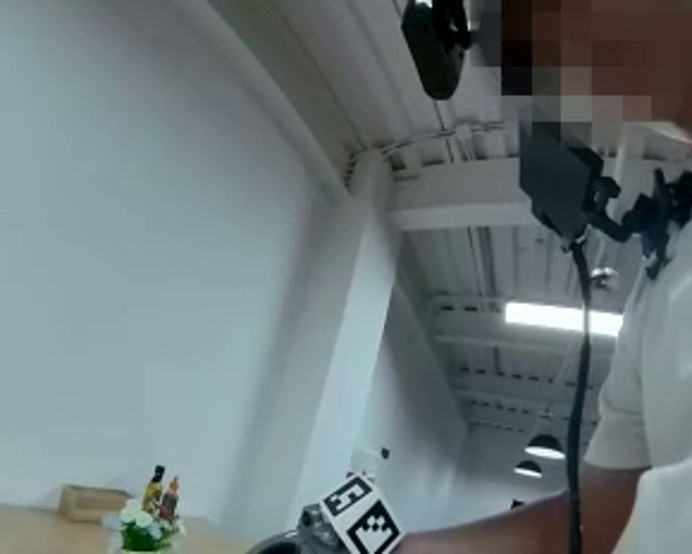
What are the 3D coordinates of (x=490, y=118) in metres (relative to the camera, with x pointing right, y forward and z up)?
(0.737, 1.922, 0.823)

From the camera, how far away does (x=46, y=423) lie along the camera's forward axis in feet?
2.367

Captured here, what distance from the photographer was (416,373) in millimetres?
3525

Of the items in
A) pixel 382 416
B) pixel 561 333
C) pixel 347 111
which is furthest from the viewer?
pixel 561 333

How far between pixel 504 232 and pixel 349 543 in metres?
2.657

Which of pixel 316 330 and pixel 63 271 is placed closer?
pixel 63 271

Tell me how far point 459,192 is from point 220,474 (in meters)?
1.878

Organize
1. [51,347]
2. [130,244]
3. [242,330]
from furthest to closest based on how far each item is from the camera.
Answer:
[242,330]
[130,244]
[51,347]

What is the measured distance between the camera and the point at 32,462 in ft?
2.151

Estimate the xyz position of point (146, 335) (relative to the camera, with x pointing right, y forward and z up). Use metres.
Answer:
(-0.645, 1.063, -0.162)

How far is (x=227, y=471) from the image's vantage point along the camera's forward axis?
1322mm

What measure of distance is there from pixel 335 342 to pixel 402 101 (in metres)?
1.281

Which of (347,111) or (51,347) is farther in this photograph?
(347,111)

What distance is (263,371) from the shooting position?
5.128 ft

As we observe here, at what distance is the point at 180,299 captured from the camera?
3.922ft

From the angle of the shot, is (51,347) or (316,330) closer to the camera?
(51,347)

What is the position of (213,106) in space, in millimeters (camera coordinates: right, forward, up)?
(-470, 1378, 688)

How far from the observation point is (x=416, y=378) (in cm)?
352.8

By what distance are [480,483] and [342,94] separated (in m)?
4.467

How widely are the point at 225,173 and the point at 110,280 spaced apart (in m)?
0.647

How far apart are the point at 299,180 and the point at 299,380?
97.3 centimetres

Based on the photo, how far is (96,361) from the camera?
89.3 cm

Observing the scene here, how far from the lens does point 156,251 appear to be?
112.6 centimetres
